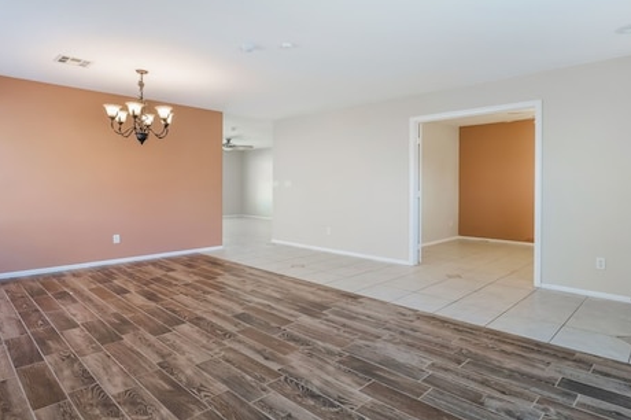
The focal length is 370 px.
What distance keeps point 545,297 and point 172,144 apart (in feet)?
19.5

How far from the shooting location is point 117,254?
6.05 m

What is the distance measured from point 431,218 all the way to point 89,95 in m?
6.33

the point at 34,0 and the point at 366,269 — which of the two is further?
the point at 366,269

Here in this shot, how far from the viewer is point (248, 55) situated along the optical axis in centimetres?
383

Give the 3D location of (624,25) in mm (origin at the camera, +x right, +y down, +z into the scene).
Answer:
(2633, -1568, 2844)

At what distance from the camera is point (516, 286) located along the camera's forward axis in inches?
173

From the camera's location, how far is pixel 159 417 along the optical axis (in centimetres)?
212

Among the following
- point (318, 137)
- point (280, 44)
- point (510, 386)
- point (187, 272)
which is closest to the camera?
point (510, 386)

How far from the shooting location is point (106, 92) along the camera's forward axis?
5.76 m

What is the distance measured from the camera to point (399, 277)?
4.91 meters

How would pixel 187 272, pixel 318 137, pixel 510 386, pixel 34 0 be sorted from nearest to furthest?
pixel 510 386 → pixel 34 0 → pixel 187 272 → pixel 318 137

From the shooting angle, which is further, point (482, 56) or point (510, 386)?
point (482, 56)

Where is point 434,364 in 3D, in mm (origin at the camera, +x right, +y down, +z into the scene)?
(831, 1059, 2569)

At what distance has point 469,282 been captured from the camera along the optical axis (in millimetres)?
4636

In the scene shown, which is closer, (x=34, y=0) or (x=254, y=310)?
(x=34, y=0)

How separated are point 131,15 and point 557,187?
467 centimetres

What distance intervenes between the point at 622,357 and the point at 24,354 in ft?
14.2

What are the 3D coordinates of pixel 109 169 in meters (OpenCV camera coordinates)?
(-3.13, -0.64, 5.88)

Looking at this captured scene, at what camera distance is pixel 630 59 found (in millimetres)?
3543

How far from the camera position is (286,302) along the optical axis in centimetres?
398

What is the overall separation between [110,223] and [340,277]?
368 centimetres

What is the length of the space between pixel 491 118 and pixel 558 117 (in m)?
2.72
